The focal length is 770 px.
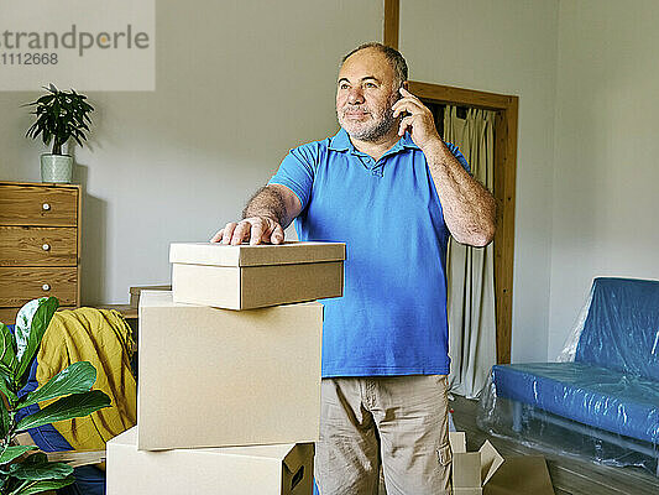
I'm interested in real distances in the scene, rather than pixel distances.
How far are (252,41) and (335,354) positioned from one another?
9.90 feet

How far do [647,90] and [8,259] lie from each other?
3.81 metres

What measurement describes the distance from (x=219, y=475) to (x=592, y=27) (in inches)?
189

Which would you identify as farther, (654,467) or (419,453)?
(654,467)

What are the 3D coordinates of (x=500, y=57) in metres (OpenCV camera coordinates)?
(1.19, -1.33, 5.37)

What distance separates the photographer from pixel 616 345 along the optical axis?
14.7ft

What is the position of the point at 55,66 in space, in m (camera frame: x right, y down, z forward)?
(-1.38, -0.91, 3.89)

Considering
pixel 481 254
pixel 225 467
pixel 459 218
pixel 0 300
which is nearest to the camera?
pixel 225 467

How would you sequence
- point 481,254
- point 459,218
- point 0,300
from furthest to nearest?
point 481,254, point 0,300, point 459,218

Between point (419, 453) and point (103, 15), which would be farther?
point (103, 15)

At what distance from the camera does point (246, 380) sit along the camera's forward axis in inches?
53.2

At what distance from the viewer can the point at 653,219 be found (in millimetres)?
4719

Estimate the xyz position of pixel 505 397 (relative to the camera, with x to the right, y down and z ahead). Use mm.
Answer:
(1017, 871, 4455)

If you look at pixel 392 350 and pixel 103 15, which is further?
pixel 103 15

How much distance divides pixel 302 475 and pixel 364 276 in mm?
521

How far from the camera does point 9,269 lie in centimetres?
351

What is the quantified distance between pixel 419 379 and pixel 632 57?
12.6ft

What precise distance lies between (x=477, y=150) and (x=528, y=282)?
3.35 ft

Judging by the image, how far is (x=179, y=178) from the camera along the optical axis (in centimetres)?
425

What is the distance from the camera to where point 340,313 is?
181 centimetres

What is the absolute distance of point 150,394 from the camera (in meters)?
1.32

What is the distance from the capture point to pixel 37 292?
359 cm

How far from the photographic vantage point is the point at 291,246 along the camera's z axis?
53.5 inches
